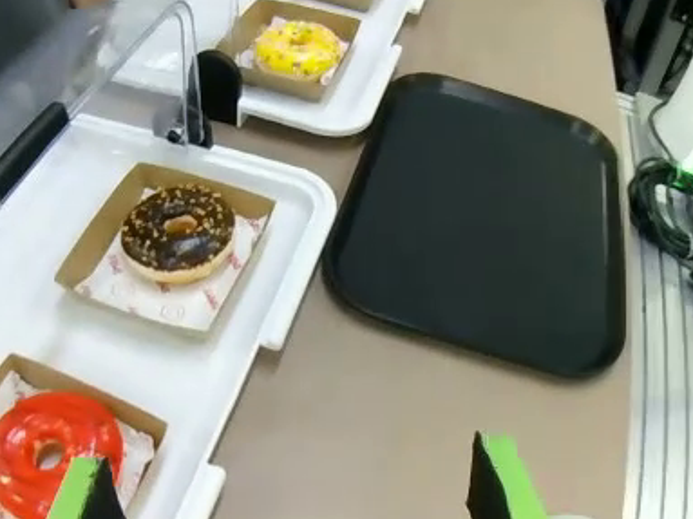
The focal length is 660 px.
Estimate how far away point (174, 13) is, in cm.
45.1
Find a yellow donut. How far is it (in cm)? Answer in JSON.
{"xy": [299, 47], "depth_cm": 68.1}
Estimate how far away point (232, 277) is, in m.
0.516
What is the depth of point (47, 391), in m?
0.444
